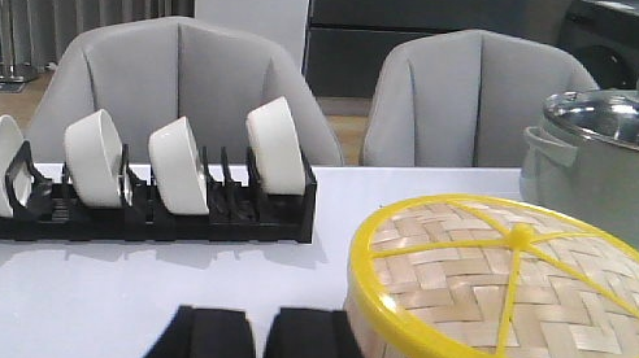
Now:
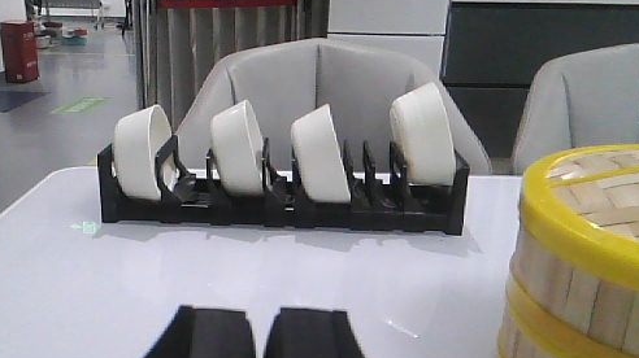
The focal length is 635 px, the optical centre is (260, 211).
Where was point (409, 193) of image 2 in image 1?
[265, 198]
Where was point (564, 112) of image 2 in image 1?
[409, 98]
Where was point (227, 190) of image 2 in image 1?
[85, 202]
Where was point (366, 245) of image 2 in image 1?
[224, 259]
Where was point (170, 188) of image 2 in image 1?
[23, 203]
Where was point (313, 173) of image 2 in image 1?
[172, 188]
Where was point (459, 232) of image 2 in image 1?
[309, 240]
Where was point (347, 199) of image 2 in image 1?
[205, 211]
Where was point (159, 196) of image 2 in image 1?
[11, 213]
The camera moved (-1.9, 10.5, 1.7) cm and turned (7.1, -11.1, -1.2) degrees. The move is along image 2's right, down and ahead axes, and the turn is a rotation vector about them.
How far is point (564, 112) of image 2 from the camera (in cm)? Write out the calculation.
In image 1: (409, 98)
Lens distortion: small
Without the rotation = (409, 98) rotated by (-7.1, 11.1, 1.2) degrees = (545, 178)
Shift in y = 178 - 112 = 66 px
Pixels from centre = 178 - 211 = -33 px
Depth = (focal length × move down - pixels from centre × move ahead) / shift = (635 × 10.5 - (-33) × 1.7) / 66 = (6667.5 - (-56.1)) / 66 = 6723.6 / 66 = 101.9 cm
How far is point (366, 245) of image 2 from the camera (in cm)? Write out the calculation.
In image 1: (224, 259)
Lens distortion: small
Without the rotation = (224, 259) rotated by (-7.1, 11.1, 1.2) degrees = (346, 341)
Shift in y = 341 - 245 = 96 px
Pixels from centre = 341 - 211 = 130 px
Depth = (focal length × move down - pixels from centre × move ahead) / shift = (635 × 10.5 - 130 × 1.7) / 96 = (6667.5 - 221) / 96 = 6446.5 / 96 = 67.2 cm
